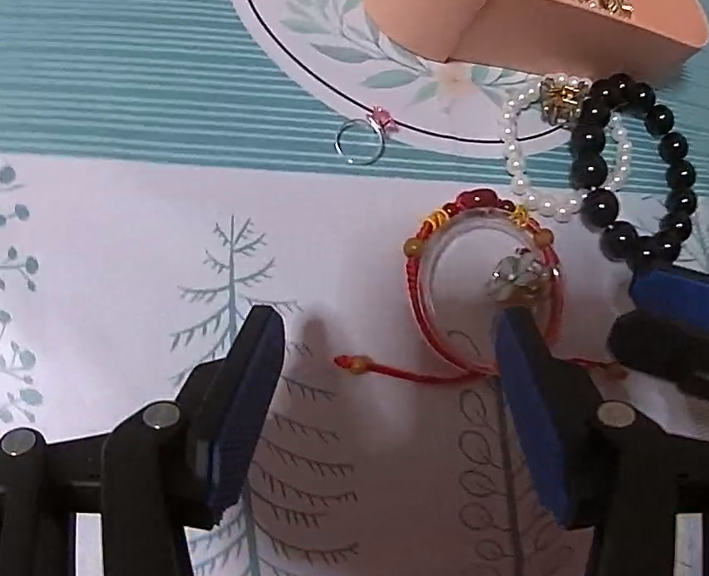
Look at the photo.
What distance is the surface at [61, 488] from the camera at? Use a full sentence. The depth of the surface at [61, 488] is 0.075 m.
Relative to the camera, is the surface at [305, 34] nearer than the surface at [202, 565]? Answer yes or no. No.
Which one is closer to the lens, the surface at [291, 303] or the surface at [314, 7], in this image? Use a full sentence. The nearer to the camera, of the surface at [291, 303] and the surface at [314, 7], is the surface at [291, 303].
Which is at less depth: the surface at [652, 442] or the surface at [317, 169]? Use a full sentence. In the depth comparison of the surface at [652, 442] and the surface at [317, 169], the closer one is the surface at [652, 442].
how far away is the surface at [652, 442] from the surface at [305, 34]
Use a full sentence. A straight line from the surface at [305, 34] to the surface at [652, 442] would be 0.194 m long.
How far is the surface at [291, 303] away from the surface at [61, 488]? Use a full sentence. The direct distance between the surface at [291, 303] and the surface at [61, 488] works out to 0.104 m.
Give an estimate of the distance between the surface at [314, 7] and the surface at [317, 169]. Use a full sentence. Measured in 3D, the distance from the surface at [314, 7] to the surface at [317, 169] is 0.081 m.
